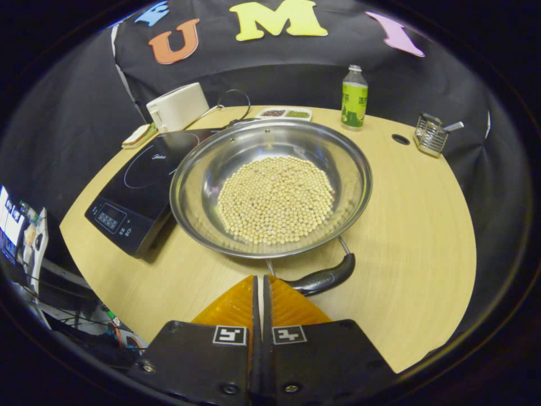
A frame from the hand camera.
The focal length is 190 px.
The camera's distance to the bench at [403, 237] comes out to twenty-two centimetres.
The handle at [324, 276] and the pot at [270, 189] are eighteen centimetres apart.
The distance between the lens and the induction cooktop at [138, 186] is twenty-eight centimetres.
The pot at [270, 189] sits twenty-nine centimetres from the camera.
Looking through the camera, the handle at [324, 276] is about fourteen centimetres away.
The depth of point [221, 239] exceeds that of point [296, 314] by thirteen centimetres.
